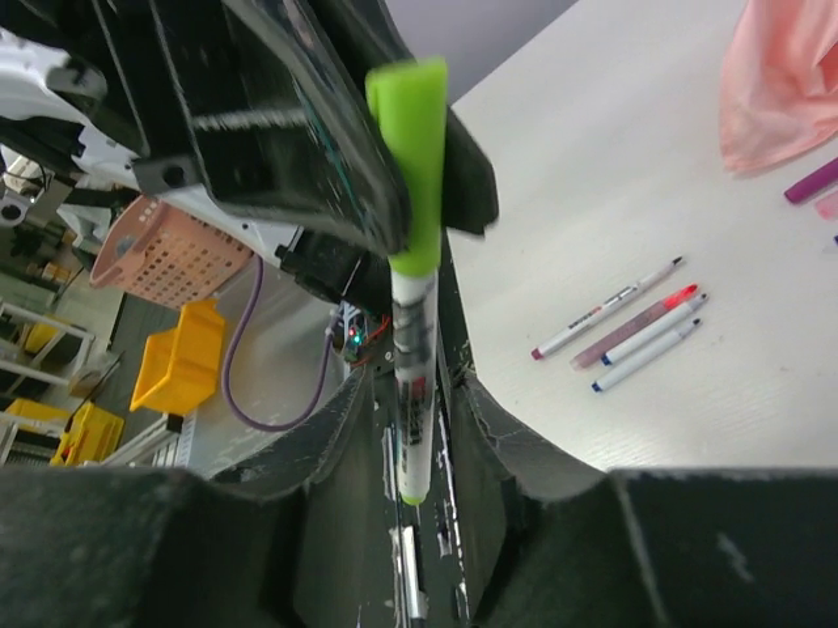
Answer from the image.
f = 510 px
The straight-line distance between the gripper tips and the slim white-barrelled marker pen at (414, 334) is 3.8 cm.
